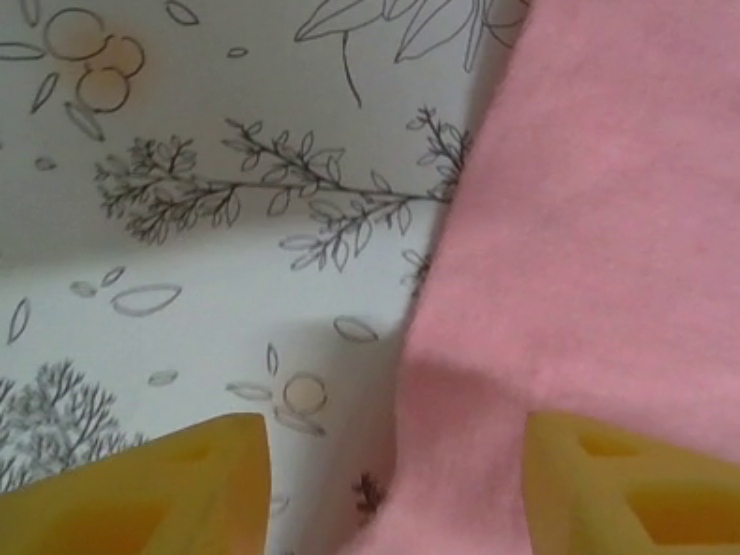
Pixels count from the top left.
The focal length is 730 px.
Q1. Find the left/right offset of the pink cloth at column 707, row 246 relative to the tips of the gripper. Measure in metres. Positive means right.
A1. 0.059

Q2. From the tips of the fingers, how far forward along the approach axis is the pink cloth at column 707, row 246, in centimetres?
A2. 4.8

